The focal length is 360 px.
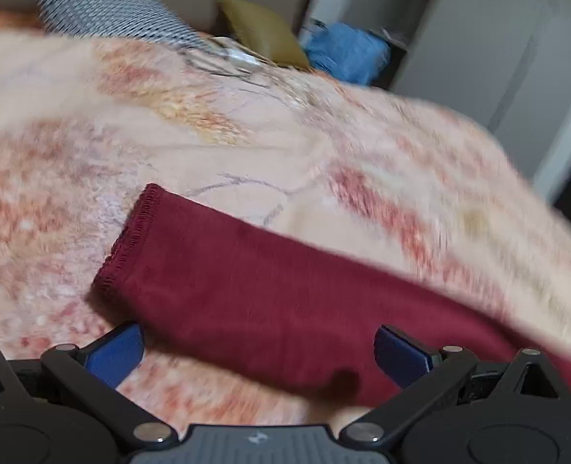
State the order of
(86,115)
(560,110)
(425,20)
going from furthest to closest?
(425,20), (560,110), (86,115)

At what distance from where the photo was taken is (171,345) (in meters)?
0.146

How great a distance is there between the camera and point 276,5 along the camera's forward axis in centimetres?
151.7

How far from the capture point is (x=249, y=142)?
35.6 cm

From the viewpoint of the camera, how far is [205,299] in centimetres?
16.8

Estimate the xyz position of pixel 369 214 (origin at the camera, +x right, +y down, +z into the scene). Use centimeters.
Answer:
(8.4, -1.7, 35.9)

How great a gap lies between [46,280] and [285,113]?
426 millimetres

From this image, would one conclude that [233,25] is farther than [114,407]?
Yes

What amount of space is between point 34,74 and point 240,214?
25.1cm

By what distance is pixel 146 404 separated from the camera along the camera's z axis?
11.9 centimetres

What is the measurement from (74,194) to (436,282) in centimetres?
28.6

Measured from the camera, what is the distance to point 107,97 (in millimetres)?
292

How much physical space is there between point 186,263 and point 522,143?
2787mm

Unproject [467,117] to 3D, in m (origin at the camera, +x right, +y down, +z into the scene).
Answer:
(1.363, -0.848, 2.378)

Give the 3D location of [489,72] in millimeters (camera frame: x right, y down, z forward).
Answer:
(1516, -1174, 2187)

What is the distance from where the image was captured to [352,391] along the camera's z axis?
0.541 feet

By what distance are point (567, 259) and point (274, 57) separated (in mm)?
1206

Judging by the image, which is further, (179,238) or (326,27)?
(326,27)

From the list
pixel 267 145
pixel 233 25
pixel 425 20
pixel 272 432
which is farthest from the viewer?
pixel 425 20

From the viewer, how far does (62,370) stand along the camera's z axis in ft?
0.244

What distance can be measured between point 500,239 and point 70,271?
1.869 feet

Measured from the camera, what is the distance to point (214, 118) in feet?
1.174
